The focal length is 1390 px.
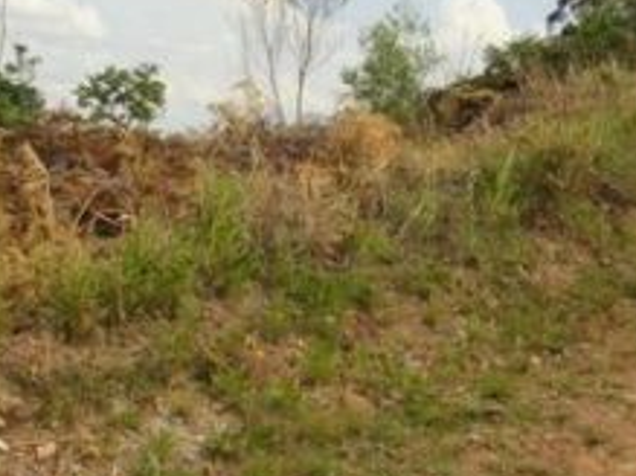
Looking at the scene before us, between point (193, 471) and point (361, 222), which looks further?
point (361, 222)

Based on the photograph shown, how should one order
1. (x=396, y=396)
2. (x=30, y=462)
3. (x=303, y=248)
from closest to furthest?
1. (x=30, y=462)
2. (x=396, y=396)
3. (x=303, y=248)

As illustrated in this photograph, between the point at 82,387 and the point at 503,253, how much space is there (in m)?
3.36

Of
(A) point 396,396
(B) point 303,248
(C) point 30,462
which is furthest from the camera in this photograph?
(B) point 303,248

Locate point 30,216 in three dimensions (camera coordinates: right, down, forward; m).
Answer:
(-1.44, -0.11, 6.95)

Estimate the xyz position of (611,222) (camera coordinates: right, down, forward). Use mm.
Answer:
(1968, -107, 9347)

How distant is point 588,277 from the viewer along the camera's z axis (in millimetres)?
8481

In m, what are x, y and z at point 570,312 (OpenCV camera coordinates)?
(1.42, 0.42, 7.84)

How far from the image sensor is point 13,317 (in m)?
6.00

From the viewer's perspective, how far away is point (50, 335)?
6058mm

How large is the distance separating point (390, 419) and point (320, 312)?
3.53 ft

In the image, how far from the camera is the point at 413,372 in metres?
6.61

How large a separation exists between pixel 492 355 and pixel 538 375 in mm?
326

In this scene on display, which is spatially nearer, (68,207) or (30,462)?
(30,462)

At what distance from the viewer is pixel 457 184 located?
9040 millimetres

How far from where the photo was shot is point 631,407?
636cm

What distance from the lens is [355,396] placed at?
6.28m

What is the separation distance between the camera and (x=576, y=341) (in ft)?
24.2

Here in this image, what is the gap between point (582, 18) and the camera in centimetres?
1971

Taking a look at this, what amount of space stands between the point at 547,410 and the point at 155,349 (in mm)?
1782

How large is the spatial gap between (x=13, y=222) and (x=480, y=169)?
3.53 m

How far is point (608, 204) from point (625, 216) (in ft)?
0.47

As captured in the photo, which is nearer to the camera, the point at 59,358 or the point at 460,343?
the point at 59,358
